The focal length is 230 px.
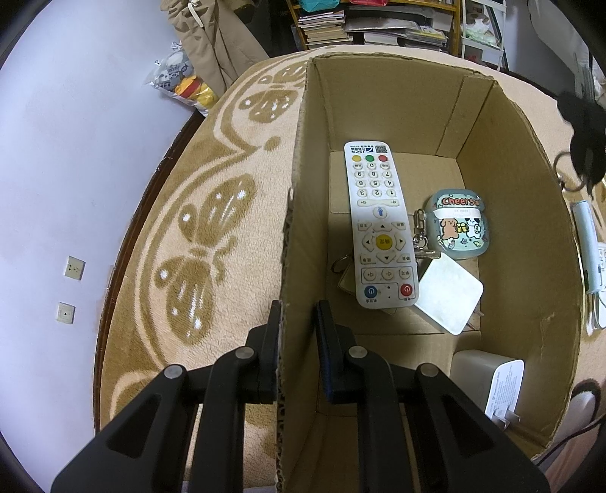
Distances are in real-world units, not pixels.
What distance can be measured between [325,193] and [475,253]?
12.7 centimetres

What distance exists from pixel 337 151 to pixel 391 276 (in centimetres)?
13.4

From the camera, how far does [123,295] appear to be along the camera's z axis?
10.54 inches

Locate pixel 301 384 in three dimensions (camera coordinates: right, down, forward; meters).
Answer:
(0.001, 0.065, 0.098)

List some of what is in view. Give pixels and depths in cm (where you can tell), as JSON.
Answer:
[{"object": "white charger", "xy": [489, 382]}, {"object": "open cardboard box", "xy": [303, 234], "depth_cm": 9.9}, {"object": "cartoon earbud case", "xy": [459, 230], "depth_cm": 14.5}, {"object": "beige carpet", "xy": [211, 212], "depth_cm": 25.8}, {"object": "white remote control", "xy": [378, 223], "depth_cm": 15.7}]

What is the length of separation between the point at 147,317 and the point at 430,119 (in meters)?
0.366

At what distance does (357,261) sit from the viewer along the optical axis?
14.9 cm

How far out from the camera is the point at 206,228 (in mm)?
251

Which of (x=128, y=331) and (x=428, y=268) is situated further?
(x=128, y=331)

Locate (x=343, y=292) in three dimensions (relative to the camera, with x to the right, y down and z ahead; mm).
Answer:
(34, 34, 175)

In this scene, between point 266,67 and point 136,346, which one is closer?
point 136,346

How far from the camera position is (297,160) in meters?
0.092

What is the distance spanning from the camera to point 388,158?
180 millimetres

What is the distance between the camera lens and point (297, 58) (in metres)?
0.352

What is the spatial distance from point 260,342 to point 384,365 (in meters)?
0.047

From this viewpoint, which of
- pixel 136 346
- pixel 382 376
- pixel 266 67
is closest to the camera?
pixel 382 376

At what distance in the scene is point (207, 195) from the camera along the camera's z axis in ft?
0.889

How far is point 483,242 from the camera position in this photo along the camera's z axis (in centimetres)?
13.9
